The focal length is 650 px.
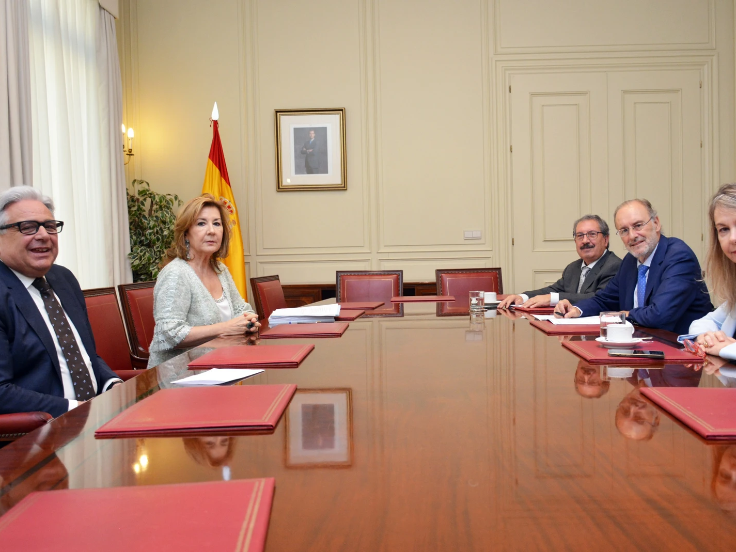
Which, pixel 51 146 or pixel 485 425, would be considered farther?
pixel 51 146

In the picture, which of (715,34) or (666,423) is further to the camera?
(715,34)

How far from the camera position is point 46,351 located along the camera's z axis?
6.71ft

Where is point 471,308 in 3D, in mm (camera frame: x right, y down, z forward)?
(465, 145, 2864)

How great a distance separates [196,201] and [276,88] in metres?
3.47

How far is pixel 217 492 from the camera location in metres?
0.73

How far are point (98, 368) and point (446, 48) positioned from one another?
189 inches

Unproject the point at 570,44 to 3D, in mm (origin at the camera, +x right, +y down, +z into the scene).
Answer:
(1922, -2195, 6011)

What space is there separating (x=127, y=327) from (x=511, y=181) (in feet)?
13.3

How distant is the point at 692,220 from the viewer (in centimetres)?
591

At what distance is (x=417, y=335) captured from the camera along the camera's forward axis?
2172 mm

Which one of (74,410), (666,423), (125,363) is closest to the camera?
(666,423)

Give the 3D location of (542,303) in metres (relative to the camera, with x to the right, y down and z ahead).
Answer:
(0.92, 0.14, 3.35)

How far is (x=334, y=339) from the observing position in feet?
7.04

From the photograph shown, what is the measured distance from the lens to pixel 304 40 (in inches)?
242

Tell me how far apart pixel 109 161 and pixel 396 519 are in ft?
18.2

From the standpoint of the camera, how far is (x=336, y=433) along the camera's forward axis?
0.99m

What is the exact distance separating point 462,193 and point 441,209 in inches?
9.5

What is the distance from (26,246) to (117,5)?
15.0ft

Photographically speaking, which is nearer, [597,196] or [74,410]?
[74,410]

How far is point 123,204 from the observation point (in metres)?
5.73

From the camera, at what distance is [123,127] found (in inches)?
244

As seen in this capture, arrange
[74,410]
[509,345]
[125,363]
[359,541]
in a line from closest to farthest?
1. [359,541]
2. [74,410]
3. [509,345]
4. [125,363]
